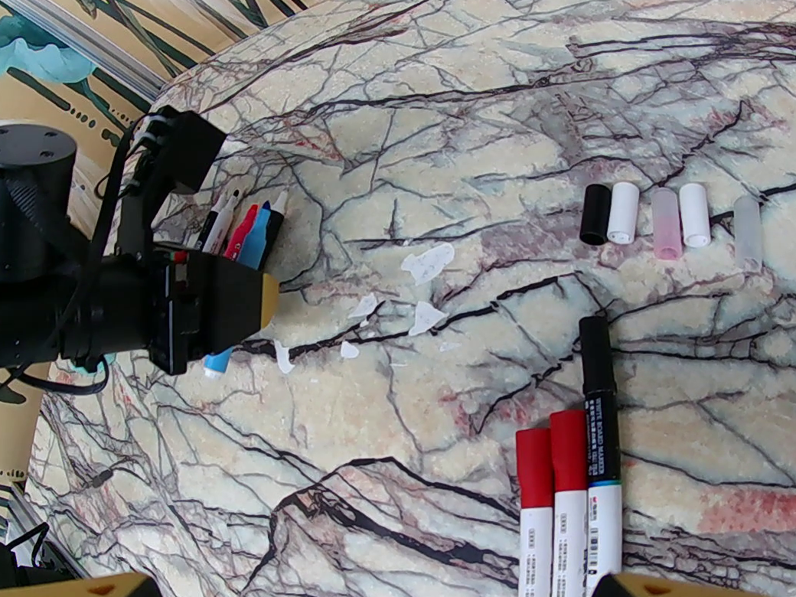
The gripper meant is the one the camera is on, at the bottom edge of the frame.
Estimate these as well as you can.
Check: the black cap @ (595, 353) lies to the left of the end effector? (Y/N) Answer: N
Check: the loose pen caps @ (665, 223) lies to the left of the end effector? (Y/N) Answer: N
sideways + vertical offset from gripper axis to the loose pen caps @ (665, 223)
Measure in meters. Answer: 0.142m right; 0.023m up
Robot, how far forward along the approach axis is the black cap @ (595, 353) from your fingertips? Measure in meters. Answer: 0.138m
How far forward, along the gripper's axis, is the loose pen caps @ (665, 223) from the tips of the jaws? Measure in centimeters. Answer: 16.9cm
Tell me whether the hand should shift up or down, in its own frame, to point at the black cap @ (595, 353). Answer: down
